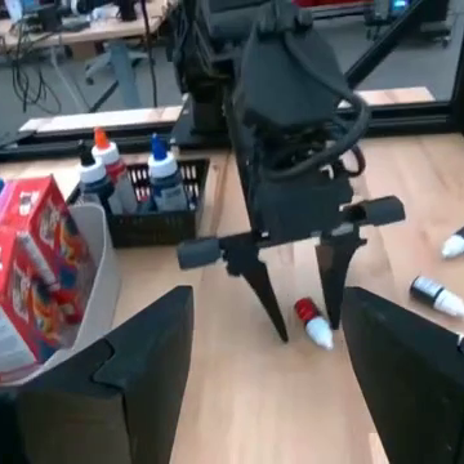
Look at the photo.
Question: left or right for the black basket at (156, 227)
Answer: left

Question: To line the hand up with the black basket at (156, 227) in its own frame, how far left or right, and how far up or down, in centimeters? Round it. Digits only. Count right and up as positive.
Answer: (-9, -9)

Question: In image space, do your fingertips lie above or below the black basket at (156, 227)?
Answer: below

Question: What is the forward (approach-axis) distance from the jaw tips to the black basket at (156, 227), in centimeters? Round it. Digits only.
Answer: 32

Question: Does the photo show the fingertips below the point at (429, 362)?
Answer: no

